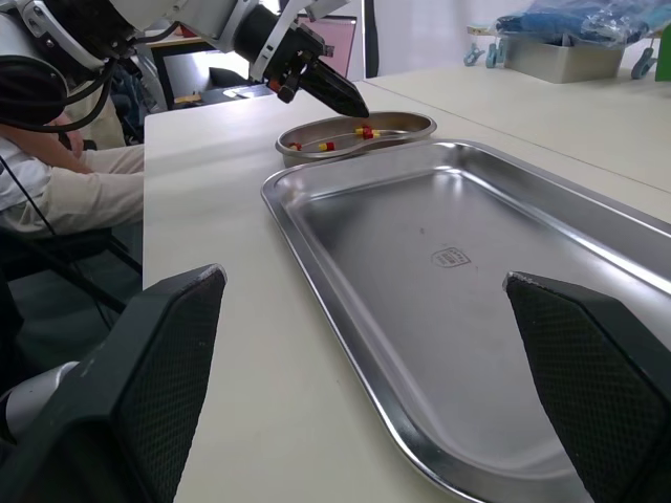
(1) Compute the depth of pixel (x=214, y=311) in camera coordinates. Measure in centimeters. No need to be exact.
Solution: Around 9 cm.
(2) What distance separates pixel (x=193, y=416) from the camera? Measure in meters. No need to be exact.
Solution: Around 0.08 m.
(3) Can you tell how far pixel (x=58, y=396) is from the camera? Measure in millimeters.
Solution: Around 56 mm.
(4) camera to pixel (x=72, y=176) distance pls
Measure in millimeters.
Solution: Around 906 mm.
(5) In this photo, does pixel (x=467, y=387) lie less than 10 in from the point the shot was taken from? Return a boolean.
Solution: True
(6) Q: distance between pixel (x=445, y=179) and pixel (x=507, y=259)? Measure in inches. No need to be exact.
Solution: Around 5 in.
